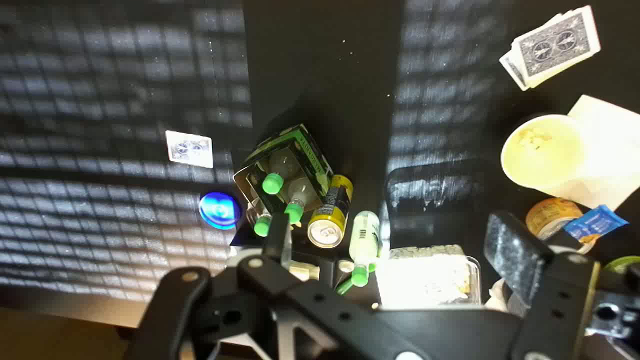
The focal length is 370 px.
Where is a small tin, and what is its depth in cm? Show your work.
Pixel: (550, 215)
Endpoints: (542, 200), (560, 227)
Span in the image = √((560 − 542)² + (227 − 200)²) = 32 px
Physical span ≈ 5.6 cm
Depth = focal length × physical span / span in the image = 370 × 5.6 / 32 = 64.8 cm
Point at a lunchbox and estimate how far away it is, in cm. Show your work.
Pixel: (424, 277)
Endpoints: (377, 279), (479, 274)
Span in the image = √((479 − 377)² + (279 − 274)²) = 102 px
Physical span ≈ 19.3 cm
Depth = focal length × physical span / span in the image = 370 × 19.3 / 102 = 70.0 cm
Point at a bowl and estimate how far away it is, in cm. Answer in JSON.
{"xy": [545, 154], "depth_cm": 56.9}
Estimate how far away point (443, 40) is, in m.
0.529
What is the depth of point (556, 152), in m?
0.563
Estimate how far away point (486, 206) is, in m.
0.655
